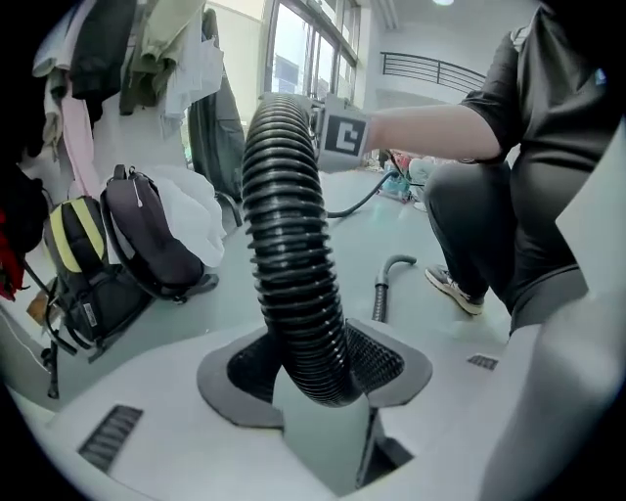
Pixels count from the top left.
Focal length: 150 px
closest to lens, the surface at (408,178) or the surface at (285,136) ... The surface at (285,136)
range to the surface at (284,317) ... 0.08 metres
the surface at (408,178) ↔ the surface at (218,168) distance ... 1.54 metres
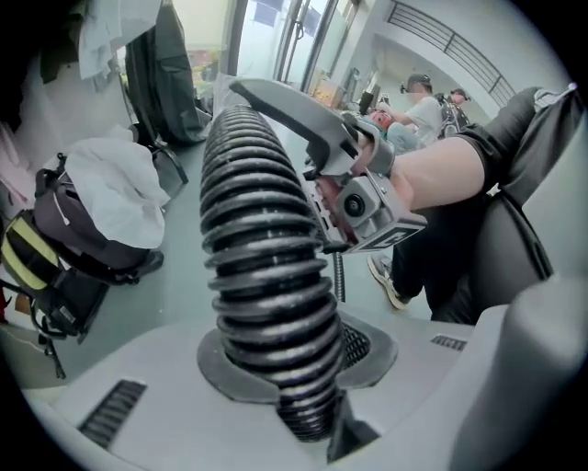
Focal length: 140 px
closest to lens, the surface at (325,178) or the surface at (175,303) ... The surface at (325,178)
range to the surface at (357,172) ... 0.10 metres
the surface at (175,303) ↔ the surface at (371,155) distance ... 0.59 metres
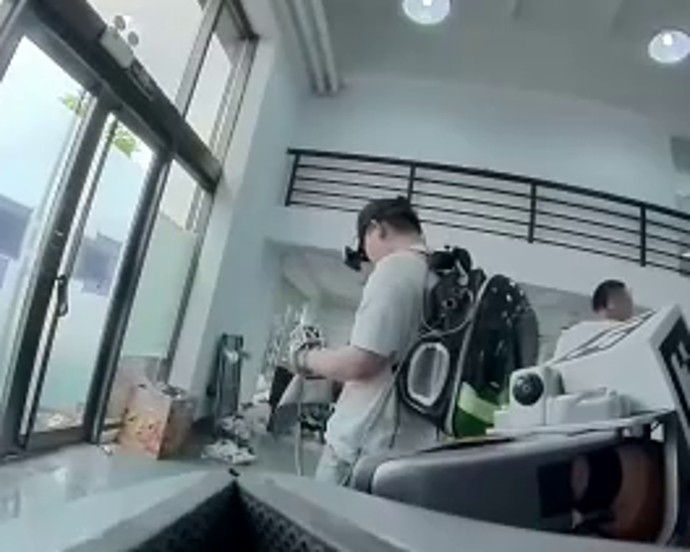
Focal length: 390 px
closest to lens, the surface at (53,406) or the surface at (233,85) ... The surface at (53,406)
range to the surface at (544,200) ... 4.59 metres
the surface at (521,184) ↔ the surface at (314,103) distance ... 2.73 metres
